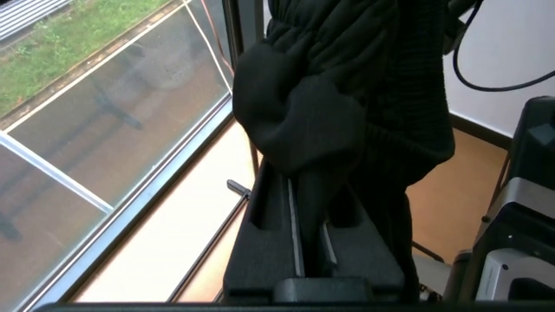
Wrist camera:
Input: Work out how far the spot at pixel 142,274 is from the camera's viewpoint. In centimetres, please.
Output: 121.8
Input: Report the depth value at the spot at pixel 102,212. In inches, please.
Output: 48.4
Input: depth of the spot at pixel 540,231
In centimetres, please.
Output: 42.1
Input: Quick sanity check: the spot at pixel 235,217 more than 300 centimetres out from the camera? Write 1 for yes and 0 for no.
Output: 0
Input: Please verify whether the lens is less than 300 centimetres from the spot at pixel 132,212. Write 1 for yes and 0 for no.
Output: 1
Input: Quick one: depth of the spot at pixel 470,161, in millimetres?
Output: 1461
